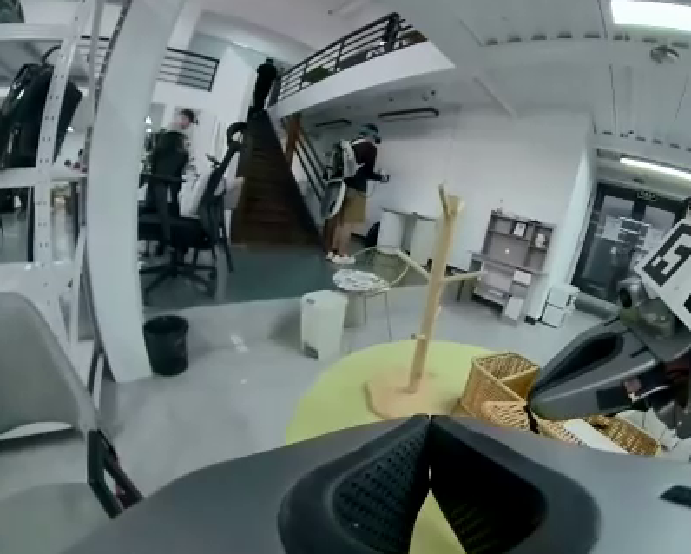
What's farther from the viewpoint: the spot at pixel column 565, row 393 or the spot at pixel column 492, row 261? The spot at pixel column 492, row 261.
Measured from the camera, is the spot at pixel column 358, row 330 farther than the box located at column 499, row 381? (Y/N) Y.
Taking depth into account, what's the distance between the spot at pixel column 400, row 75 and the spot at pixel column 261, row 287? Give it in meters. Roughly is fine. Roughly 2.8 m.
